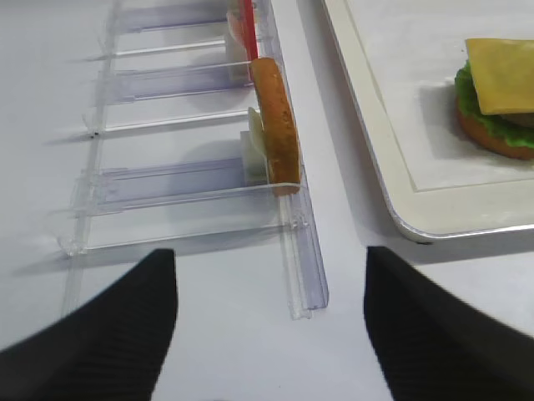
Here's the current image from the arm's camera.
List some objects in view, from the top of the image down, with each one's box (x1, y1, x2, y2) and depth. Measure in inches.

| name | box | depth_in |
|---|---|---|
| white tray | [324, 0, 534, 242] | 12.5 |
| clear acrylic rack | [50, 0, 328, 318] | 13.9 |
| red plastic slice | [240, 0, 259, 61] | 14.1 |
| yellow cheese slice | [466, 38, 534, 114] | 12.9 |
| brown bun | [251, 58, 300, 195] | 10.1 |
| green lettuce | [455, 63, 534, 149] | 12.6 |
| brown bun | [456, 102, 534, 160] | 13.4 |

